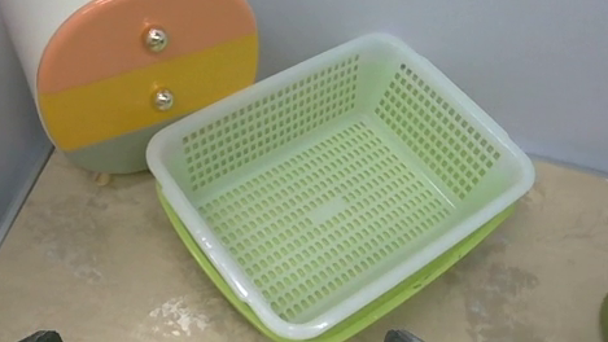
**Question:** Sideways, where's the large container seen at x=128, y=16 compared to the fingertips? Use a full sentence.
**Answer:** The off-center distance of the large container seen at x=128, y=16 from the gripper centerline is 9.7 cm to the left.

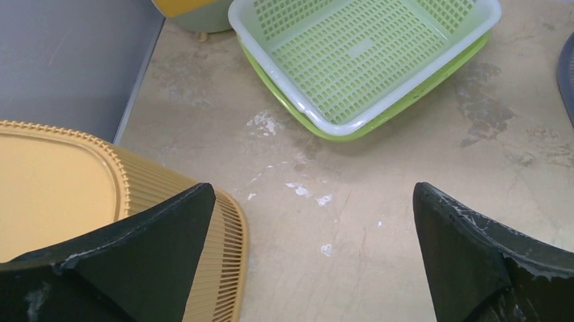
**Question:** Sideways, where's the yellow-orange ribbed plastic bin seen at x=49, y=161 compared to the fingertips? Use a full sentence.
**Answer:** The off-center distance of the yellow-orange ribbed plastic bin seen at x=49, y=161 from the gripper centerline is 17.0 cm to the left.

